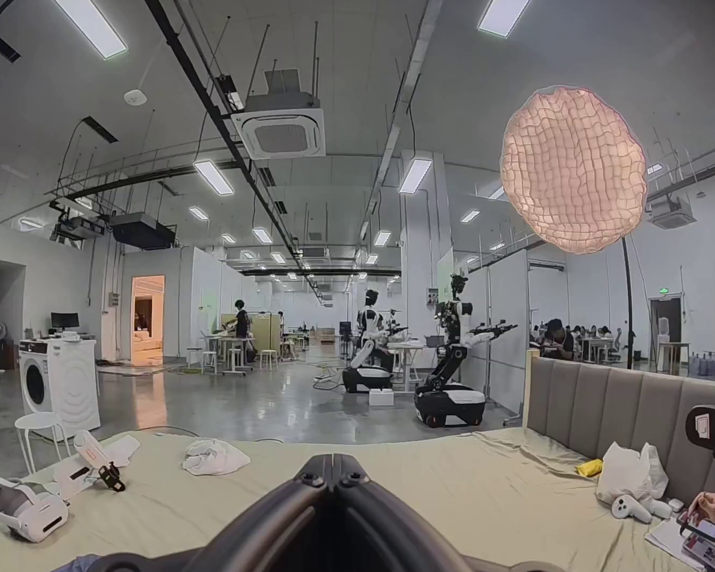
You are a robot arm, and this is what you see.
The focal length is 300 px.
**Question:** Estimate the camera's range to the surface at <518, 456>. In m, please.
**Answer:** Roughly 0.93m.

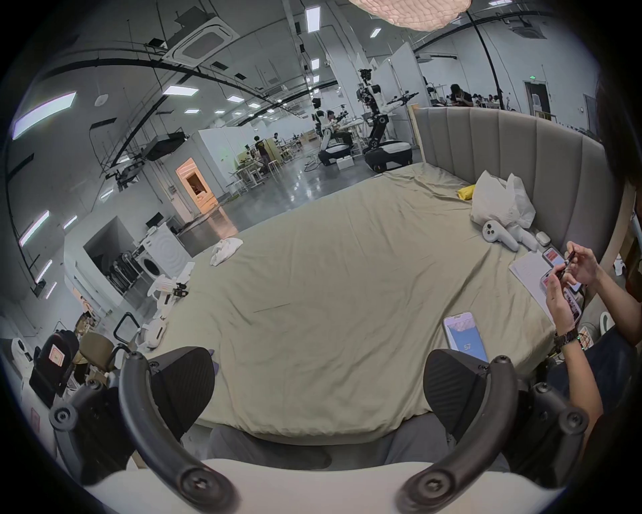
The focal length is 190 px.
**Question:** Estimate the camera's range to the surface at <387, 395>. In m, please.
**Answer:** Roughly 0.29m.

